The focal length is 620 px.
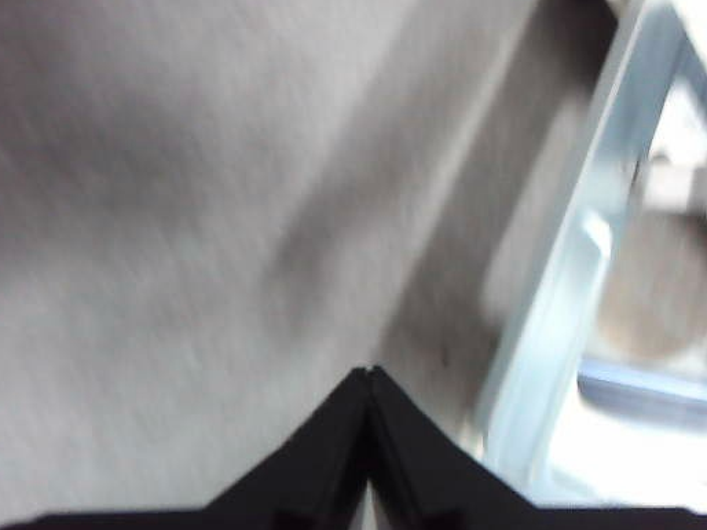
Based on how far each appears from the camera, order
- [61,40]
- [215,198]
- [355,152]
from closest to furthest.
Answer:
[61,40] < [215,198] < [355,152]

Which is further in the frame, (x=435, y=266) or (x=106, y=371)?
(x=435, y=266)

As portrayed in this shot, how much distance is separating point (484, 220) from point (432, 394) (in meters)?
0.061

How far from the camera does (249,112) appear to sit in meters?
0.153

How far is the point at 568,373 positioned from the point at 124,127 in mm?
126

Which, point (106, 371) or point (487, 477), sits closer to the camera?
point (487, 477)

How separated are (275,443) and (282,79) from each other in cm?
9.6

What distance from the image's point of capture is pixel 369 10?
17.1cm

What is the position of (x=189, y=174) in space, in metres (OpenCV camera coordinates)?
(-0.038, -0.021, 0.146)

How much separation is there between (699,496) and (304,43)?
0.283m

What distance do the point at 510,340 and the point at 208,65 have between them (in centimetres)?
9.8

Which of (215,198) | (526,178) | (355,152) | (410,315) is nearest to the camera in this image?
(215,198)

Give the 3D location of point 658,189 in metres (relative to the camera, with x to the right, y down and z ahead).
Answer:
(0.089, -0.022, 0.182)

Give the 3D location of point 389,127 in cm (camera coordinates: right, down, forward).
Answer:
(1.1, -4.0, 18.1)

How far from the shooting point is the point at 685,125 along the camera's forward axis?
0.218 meters

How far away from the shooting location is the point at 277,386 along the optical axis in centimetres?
16.8

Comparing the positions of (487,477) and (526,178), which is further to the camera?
(526,178)

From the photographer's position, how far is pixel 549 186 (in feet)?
0.758

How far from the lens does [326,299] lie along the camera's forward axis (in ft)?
0.573

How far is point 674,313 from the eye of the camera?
11.99 inches

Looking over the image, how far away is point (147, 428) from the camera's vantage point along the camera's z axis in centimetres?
14.8

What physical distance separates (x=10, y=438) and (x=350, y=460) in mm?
78

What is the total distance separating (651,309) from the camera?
0.952 ft
